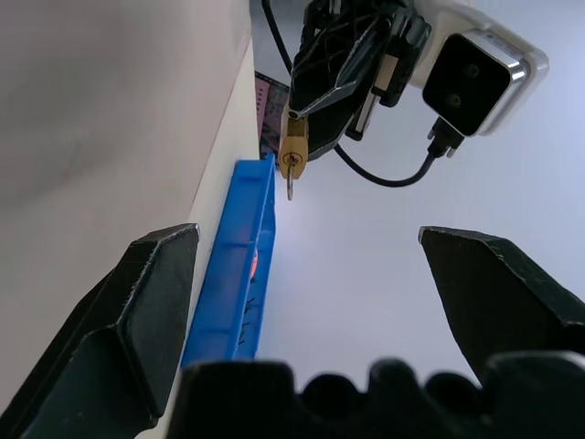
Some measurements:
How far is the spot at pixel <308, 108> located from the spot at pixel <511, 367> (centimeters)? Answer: They're about 10.1 centimeters apart.
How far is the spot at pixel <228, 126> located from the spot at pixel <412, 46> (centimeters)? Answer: They're about 35.1 centimeters apart.
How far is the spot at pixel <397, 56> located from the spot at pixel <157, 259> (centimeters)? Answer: They're about 14.8 centimeters apart.
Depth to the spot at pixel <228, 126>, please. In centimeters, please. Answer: About 48.2 centimeters from the camera.
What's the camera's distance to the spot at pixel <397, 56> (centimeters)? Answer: 16.7 centimeters, roughly.
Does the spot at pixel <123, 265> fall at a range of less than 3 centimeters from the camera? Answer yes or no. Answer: no
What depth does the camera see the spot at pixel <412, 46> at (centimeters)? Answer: The camera is 16.2 centimeters from the spot at pixel <412, 46>.
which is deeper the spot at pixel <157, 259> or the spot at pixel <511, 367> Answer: That would be the spot at pixel <157, 259>.
